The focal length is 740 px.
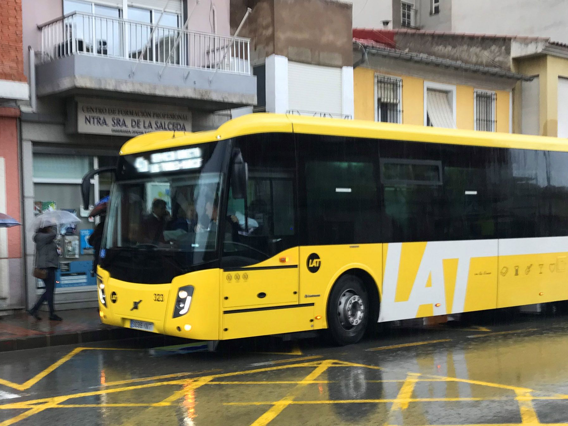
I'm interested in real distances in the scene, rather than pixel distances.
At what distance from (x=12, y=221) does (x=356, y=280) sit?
19.9 ft

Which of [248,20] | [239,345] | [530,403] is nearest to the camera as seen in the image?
[530,403]

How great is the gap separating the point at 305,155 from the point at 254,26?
9.67 metres

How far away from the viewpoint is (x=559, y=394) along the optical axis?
23.7ft

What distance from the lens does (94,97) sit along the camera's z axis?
14.7 meters

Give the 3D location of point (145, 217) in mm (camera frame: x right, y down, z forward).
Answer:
(-1842, 55, 9879)

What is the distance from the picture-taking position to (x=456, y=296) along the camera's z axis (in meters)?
11.7

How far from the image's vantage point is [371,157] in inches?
421

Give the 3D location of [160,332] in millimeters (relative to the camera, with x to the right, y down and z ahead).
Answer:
(-1554, 1494, 9292)

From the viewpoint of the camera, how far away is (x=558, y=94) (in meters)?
24.9

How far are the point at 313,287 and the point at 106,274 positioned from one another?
2.86m

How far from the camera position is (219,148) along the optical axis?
30.5 ft

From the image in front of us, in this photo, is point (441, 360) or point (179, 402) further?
point (441, 360)

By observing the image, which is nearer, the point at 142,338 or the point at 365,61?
the point at 142,338

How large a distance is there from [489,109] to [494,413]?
19.2 metres

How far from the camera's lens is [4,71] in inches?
522

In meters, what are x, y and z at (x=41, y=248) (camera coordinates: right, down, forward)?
(-4.15, 0.61, 12.67)

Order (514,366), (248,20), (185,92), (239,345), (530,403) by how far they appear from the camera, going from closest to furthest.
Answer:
(530,403) < (514,366) < (239,345) < (185,92) < (248,20)

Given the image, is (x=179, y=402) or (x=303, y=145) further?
(x=303, y=145)

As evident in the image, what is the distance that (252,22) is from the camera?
18.7 meters

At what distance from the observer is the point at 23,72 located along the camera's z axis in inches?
534

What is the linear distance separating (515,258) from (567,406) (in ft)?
20.4

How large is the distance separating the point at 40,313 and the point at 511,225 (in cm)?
868
